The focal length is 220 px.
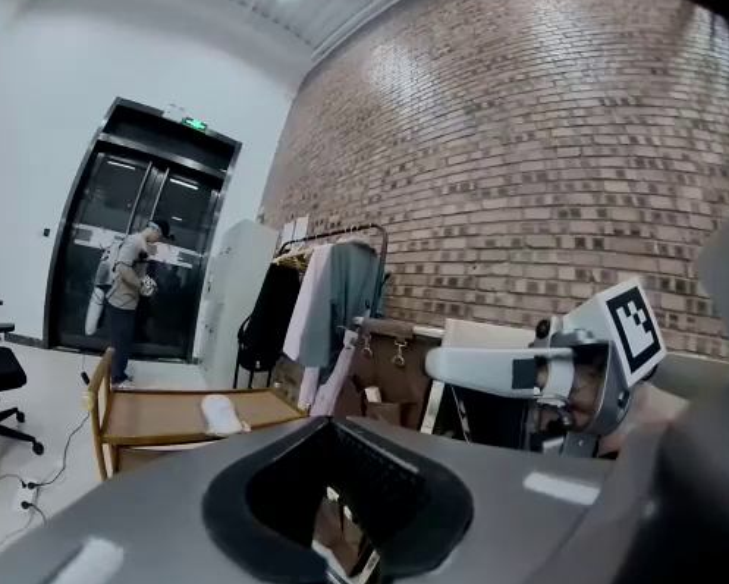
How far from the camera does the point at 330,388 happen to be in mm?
838

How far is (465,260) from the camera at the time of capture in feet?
3.307

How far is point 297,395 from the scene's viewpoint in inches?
60.85

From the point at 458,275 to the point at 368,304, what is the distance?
435mm

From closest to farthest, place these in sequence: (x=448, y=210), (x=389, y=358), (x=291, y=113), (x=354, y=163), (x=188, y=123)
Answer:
1. (x=389, y=358)
2. (x=448, y=210)
3. (x=354, y=163)
4. (x=188, y=123)
5. (x=291, y=113)

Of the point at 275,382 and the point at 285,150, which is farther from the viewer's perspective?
the point at 285,150

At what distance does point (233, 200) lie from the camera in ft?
8.991

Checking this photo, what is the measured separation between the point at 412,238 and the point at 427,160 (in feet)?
1.652

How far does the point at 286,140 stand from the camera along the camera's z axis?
291.1 cm

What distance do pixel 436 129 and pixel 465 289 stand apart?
1024 mm

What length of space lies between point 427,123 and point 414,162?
0.311 meters

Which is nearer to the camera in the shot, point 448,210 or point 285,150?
point 448,210

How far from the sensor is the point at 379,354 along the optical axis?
1.951ft

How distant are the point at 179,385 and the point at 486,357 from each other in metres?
2.741

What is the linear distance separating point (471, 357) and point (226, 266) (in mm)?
2297

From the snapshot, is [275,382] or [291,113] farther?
[291,113]

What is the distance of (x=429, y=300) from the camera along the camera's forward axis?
1.083 meters

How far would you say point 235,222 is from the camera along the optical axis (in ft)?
9.135

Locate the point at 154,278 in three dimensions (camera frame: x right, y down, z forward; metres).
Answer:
(-2.655, -0.243, 2.087)

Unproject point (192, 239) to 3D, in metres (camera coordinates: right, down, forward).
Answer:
(-2.310, -0.776, 2.465)

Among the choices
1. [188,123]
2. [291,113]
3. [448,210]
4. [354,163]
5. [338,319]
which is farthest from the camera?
[291,113]

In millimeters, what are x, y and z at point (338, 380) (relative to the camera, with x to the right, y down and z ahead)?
(-99, 356, 840)

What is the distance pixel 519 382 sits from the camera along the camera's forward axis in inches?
4.86
